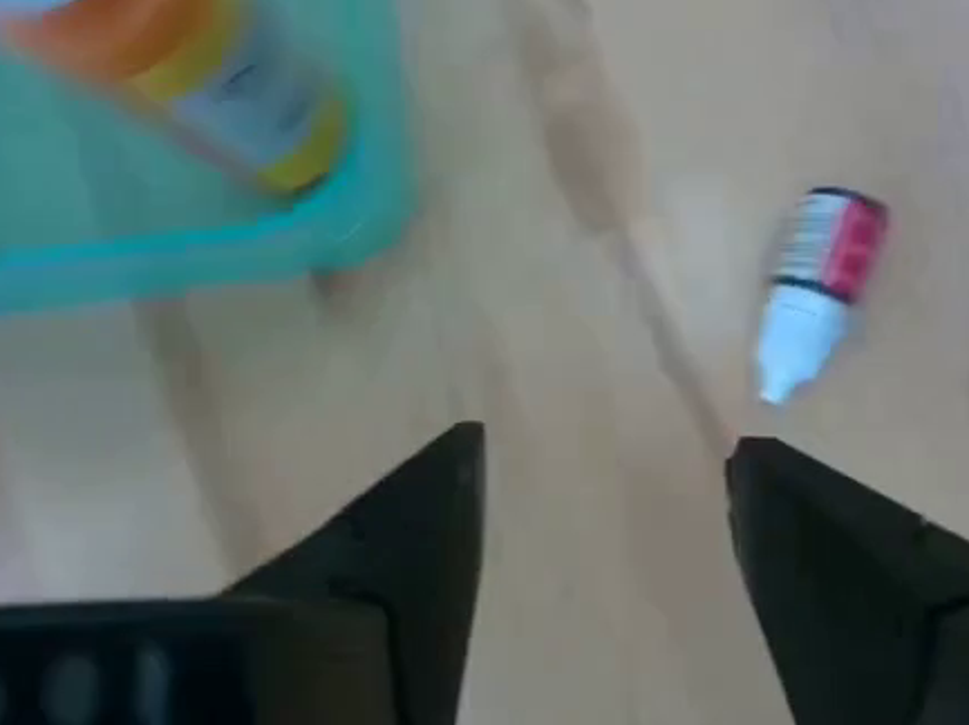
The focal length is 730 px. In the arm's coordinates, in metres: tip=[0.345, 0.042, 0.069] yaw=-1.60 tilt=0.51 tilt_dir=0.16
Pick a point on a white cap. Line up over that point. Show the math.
White cap: pixel (804, 316)
Spot straight below the gripper: (623, 451)
Error right in the image ≈ 0.040 m
Error up in the image ≈ 0.029 m
Image right, in the arm's axes = (cos(yaw), sin(yaw)) = (cos(-1.60), sin(-1.60)) = (-0.029, -1.000)
Image up, in the arm's axes = (-sin(yaw), cos(yaw)) = (1.000, -0.029)
Move = error right × image right + error up × image up = 0.040 × (-0.029, -1.000) + 0.029 × (1.000, -0.029) = (0.028, -0.041) m
New position = tip + move = (0.345, 0.042) + (0.028, -0.041) = (0.373, 0.001) m
Distance to move = √(0.028² + (-0.041)²) = 0.050 m
Already lined up (within 0.02 m)? 0.050 ≥ 0.02, so no
